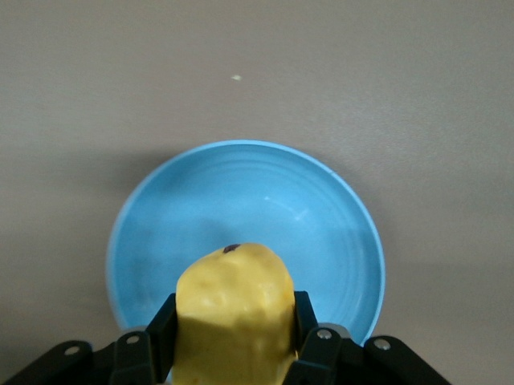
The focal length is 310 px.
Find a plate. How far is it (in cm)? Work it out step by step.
Position in the image: (222, 194)
Opposite edges: (113, 229), (380, 246)
Apparent span = √((380 - 113)² + (246 - 229)²) = 268 px
True span ≈ 18.6 cm
Depth = focal length · true span / apparent span = 310 · 18.6 / 268 = 21.5 cm
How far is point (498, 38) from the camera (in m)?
0.21
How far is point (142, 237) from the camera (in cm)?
23.0
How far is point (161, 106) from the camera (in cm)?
23.0
